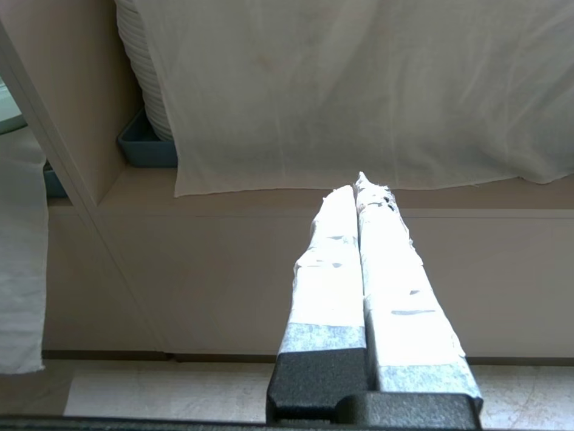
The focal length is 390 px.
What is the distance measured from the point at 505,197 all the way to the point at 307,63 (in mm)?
284

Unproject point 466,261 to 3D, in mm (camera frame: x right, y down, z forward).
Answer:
(239, 61, 496)

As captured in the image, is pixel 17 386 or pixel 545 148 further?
pixel 17 386

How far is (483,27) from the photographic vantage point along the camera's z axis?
1.277ft

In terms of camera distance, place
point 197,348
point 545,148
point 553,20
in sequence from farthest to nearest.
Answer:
point 197,348 > point 545,148 > point 553,20

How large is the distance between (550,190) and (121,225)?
537mm

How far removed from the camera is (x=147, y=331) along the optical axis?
2.190 feet

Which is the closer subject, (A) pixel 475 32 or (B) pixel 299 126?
(A) pixel 475 32

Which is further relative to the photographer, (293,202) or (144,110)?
(144,110)

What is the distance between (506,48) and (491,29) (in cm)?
3.0

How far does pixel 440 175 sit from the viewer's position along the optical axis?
0.466 m

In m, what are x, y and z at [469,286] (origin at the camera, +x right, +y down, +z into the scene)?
(0.259, 0.100, 0.527)

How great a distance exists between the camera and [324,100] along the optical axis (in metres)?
0.458

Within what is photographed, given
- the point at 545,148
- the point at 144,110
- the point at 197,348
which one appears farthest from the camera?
the point at 197,348

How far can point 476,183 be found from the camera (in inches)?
18.30

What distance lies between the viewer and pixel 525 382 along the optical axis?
635 mm

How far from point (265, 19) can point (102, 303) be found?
477 millimetres

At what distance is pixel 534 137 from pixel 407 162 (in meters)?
0.156

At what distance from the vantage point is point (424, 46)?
1.330 feet

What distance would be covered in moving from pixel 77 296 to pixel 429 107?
568mm

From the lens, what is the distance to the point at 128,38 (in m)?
0.471

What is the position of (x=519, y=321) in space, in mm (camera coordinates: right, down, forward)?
(365, 167, 574)

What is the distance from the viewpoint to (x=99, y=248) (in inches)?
21.32
